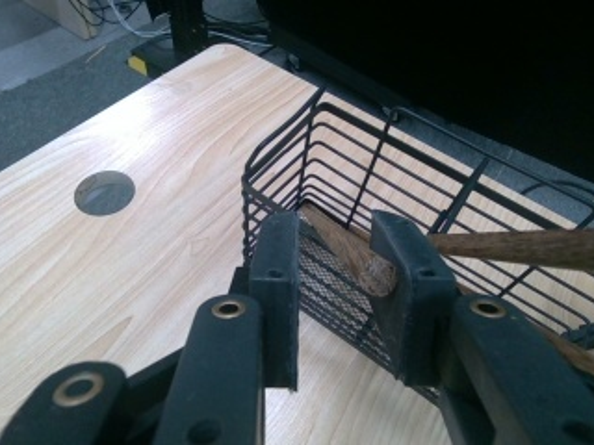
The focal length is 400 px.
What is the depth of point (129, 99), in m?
0.42
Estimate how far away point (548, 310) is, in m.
0.33
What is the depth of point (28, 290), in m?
0.29
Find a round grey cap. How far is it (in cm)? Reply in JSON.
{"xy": [103, 191], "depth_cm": 34.7}
